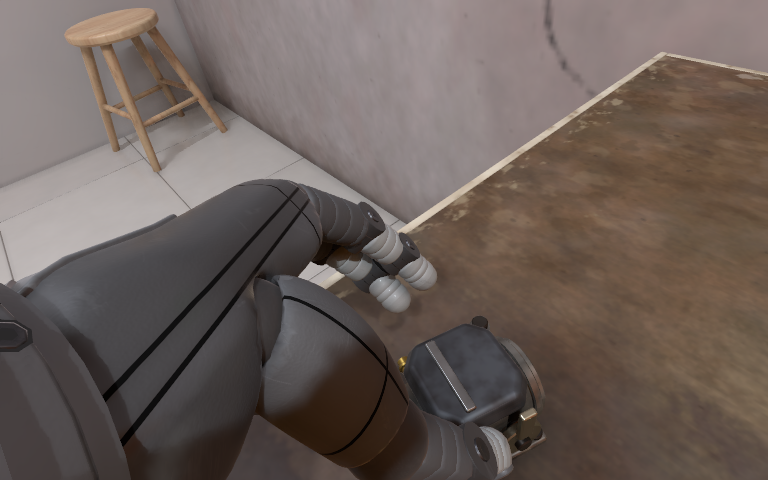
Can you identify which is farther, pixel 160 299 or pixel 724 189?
pixel 724 189

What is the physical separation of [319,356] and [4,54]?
200.9 cm

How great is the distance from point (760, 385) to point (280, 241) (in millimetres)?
226

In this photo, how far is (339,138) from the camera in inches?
50.41

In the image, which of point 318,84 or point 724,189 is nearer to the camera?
point 724,189

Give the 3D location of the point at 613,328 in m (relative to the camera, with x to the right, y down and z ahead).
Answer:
(0.118, 0.045, 0.228)

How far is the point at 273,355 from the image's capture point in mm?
74

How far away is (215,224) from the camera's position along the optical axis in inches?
3.21

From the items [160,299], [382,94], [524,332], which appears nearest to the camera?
[160,299]

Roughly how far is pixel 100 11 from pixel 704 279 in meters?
2.01

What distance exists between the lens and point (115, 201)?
1503 millimetres

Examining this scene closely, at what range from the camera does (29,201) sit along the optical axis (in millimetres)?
1569

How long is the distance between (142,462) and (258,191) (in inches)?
2.47

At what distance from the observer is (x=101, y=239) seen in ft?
4.46

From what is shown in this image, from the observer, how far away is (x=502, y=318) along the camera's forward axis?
240 millimetres

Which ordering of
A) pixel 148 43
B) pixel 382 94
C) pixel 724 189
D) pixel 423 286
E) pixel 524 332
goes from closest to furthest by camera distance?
pixel 423 286 → pixel 524 332 → pixel 724 189 → pixel 382 94 → pixel 148 43

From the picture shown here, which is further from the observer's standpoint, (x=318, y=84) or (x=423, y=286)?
(x=318, y=84)

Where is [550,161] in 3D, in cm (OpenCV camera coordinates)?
(12.7, -6.0, 33.9)

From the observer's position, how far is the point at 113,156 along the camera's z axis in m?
1.74

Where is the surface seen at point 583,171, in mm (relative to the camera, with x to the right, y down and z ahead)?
(146, -50, 325)

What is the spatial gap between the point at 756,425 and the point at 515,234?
14.7cm

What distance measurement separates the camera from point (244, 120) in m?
1.83

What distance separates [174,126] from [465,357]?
2004 mm
